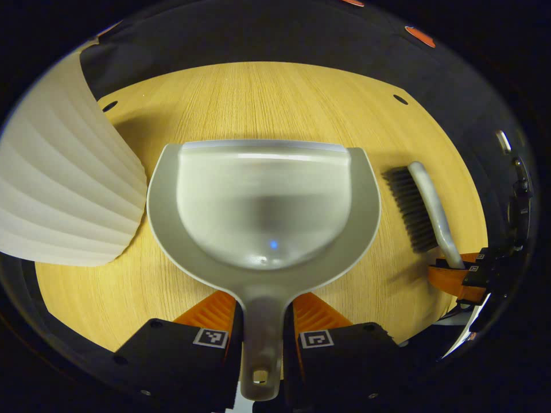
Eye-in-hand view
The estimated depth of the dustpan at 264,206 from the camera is 15.2 centimeters.
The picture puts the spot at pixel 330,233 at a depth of 15.0 centimeters.
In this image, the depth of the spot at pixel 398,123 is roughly 23.0 centimeters.
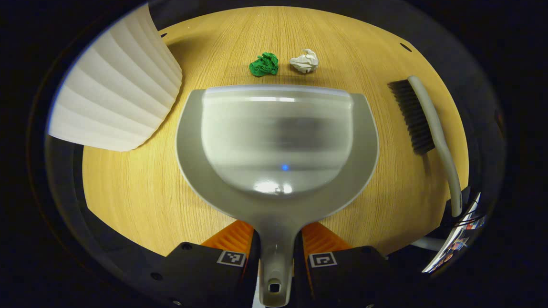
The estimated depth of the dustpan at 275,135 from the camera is 15.2 centimeters.
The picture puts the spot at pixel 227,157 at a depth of 14.9 centimeters.
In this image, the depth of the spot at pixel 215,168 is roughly 14.6 centimeters.
